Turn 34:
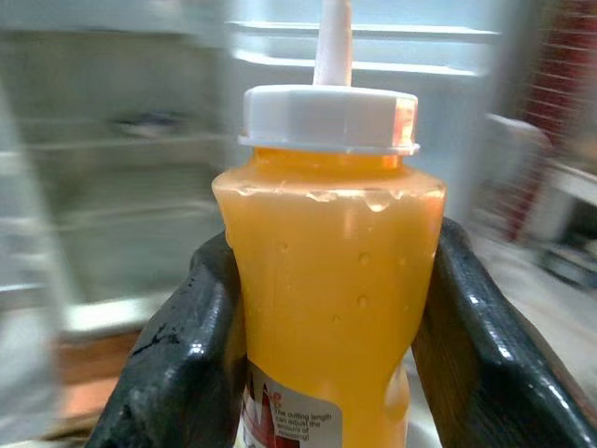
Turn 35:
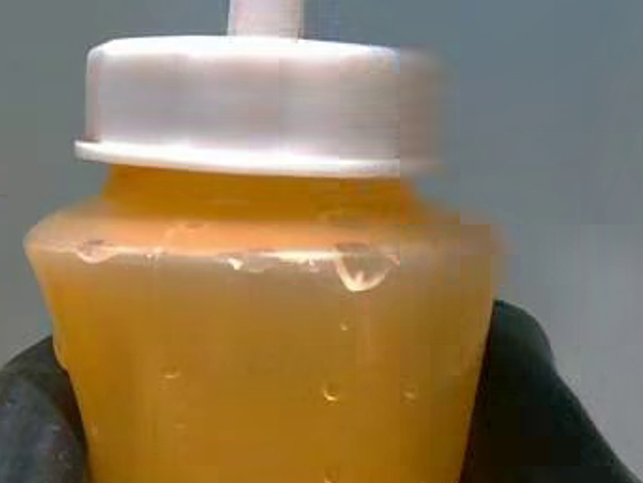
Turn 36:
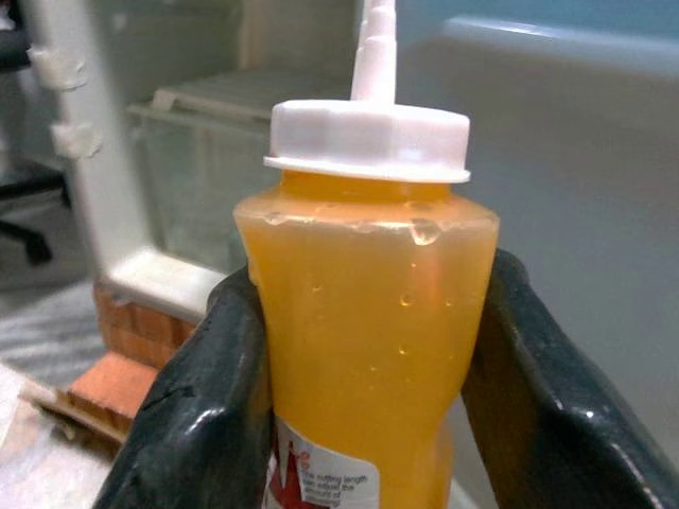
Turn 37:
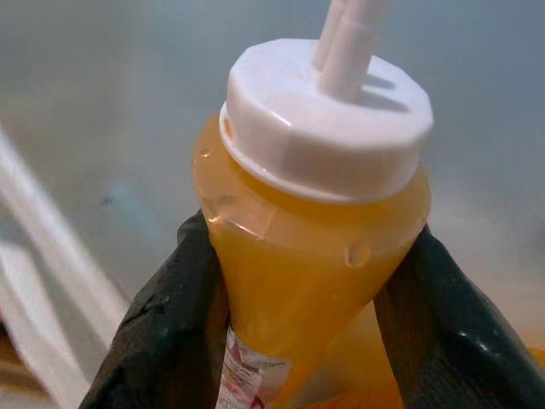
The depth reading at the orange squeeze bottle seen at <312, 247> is 5.9cm.
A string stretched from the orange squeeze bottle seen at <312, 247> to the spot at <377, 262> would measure 1.2cm.
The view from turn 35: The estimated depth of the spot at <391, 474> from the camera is 6.7cm.
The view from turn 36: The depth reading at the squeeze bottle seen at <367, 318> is 6.3cm.
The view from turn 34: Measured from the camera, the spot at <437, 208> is 6.7cm away.
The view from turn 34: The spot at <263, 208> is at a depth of 6.4cm.
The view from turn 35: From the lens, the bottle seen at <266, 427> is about 6.2cm away.
